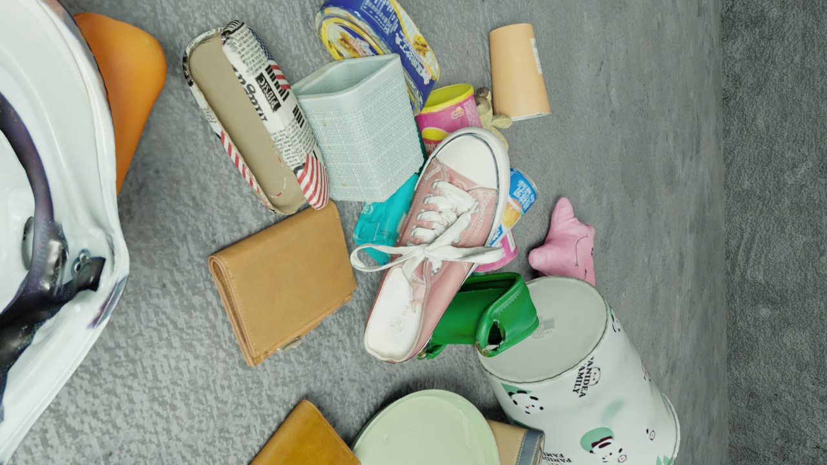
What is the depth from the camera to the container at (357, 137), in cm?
54.7
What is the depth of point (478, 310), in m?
0.651
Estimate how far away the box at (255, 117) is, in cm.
47.6
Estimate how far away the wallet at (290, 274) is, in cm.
52.5
